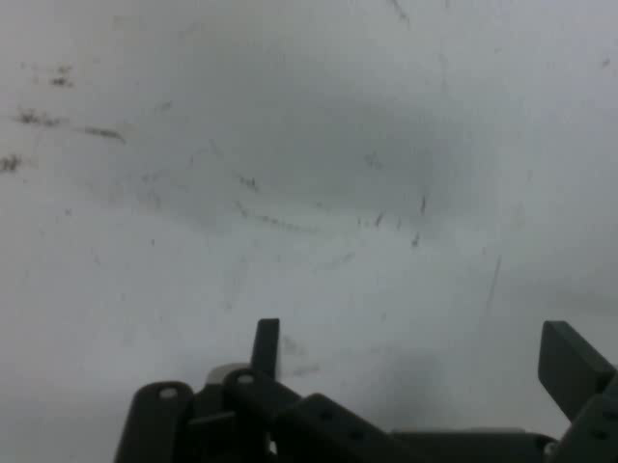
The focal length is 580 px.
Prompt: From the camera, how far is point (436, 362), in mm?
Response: 270

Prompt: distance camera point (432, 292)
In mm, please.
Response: 264

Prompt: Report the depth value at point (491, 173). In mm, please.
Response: 254

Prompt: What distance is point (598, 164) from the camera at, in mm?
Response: 254

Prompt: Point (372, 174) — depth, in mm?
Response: 254

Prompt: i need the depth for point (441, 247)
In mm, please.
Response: 260

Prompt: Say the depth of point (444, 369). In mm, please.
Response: 270

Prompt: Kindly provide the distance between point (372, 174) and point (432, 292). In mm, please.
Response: 61

